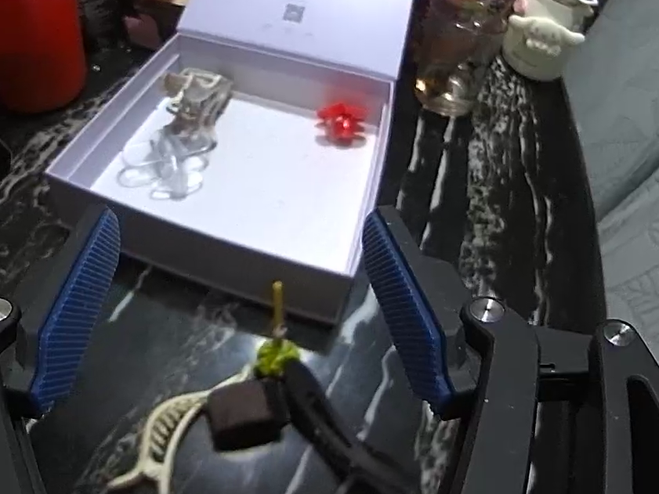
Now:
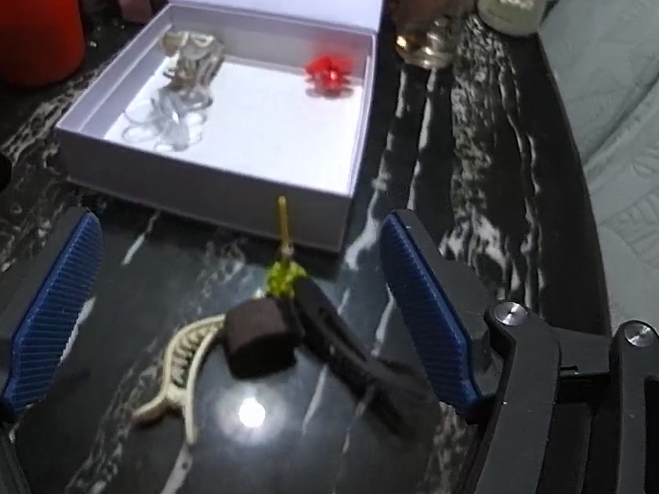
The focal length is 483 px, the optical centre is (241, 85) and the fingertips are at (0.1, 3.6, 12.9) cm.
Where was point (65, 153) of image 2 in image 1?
[55, 197]
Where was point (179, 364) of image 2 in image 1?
[159, 437]
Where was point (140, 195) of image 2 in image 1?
[131, 248]
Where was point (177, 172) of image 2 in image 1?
[170, 230]
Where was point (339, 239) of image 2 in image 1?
[337, 311]
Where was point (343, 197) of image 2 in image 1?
[344, 276]
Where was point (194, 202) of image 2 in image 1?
[187, 261]
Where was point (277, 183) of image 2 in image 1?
[275, 257]
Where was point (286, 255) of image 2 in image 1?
[278, 335]
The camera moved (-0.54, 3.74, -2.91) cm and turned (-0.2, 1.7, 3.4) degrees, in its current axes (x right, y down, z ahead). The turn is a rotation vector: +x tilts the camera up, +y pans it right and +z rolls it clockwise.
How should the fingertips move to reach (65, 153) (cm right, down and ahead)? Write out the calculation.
Match in image 1: (55, 197)
Lens distortion: too large to triangulate
Depth by eye ≈ 35.5 cm
Right of the camera ≈ -13.6 cm
Down from the camera ≈ 5.3 cm
Offset = (right, down, depth) - fingertips = (-13.6, 5.3, 35.5) - (0.1, 3.6, 12.9) = (-13.7, 1.7, 22.6) cm
Is that point where the fingertips would close? no
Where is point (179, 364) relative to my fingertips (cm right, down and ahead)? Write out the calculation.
Match in image 1: (159, 437)
Lens distortion: too large to triangulate
Depth by eye ≈ 23.9 cm
Right of the camera ≈ -3.5 cm
Down from the camera ≈ 15.8 cm
Offset = (right, down, depth) - fingertips = (-3.5, 15.8, 23.9) - (0.1, 3.6, 12.9) = (-3.6, 12.2, 11.0) cm
Is that point where the fingertips would close? no
